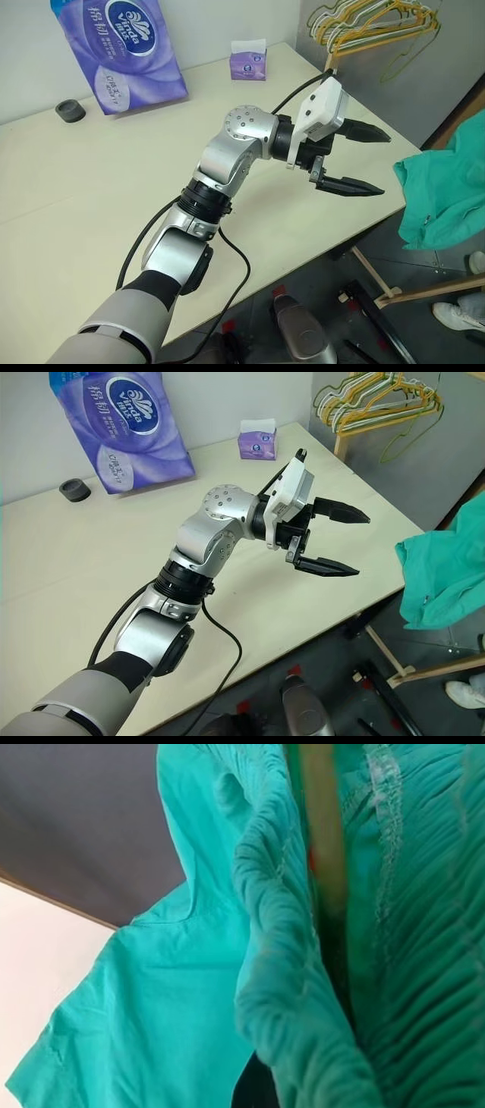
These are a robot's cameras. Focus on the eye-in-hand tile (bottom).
* **point (466,805) depth from viewpoint (cm):** 8.6
* **farther target (point (273,813), point (397,773)):** point (397,773)
* **point (412,895) z distance from camera (cm):** 8.6
* **d(point (466,805), point (75,808)) (cm):** 92.4
* **point (70,1107) camera depth (cm):** 20.7
* **estimated 3D distance, point (412,895) to point (256,826) (cm):** 3.4
* **lens-to-point (75,808) distance (cm):** 90.8
